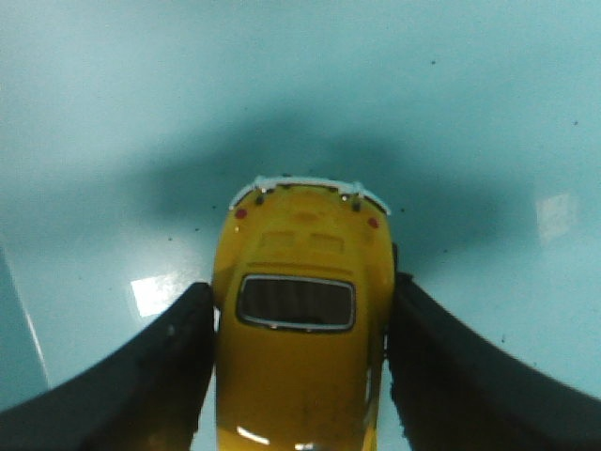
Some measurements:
[INFO] the spot at pixel (x=294, y=353) vs the spot at pixel (x=120, y=275) farther: spot at pixel (x=120, y=275)
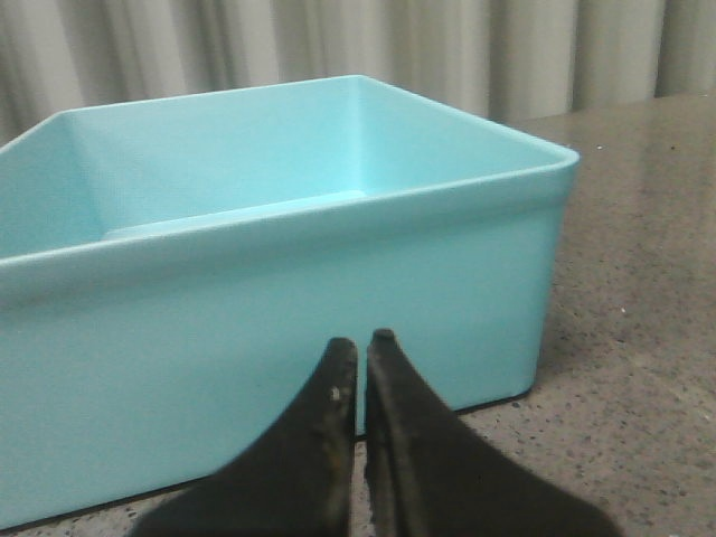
[INFO] the spot at pixel (x=300, y=189) vs the spot at pixel (x=425, y=327) farther: spot at pixel (x=300, y=189)
